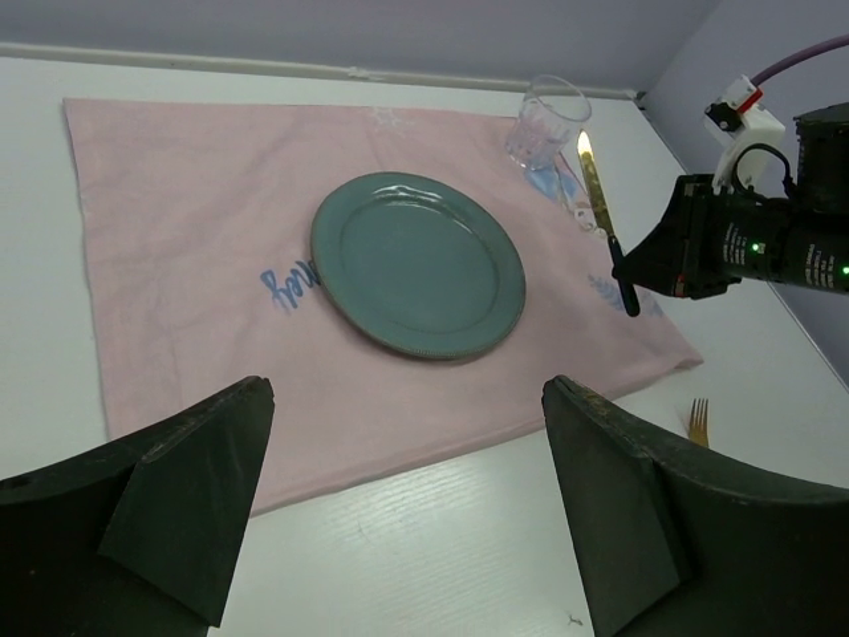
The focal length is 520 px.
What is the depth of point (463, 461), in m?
0.433
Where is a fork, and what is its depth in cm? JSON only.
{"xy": [697, 427], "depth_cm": 54.0}
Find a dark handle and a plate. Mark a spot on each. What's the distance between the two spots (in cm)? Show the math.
Dark handle: pixel (629, 295), depth: about 50.1 cm
Plate: pixel (417, 264), depth: about 50.9 cm
Gap in the image plane: about 20.8 cm
Depth gap = 50.9 - 50.1 = 0.8 cm
Straight-line distance = sqrt(gap in the image plane^2 + depth gap^2) = sqrt(20.8^2 + 0.8^2) = 20.8 cm
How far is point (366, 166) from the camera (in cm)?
56.2
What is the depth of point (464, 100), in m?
0.704
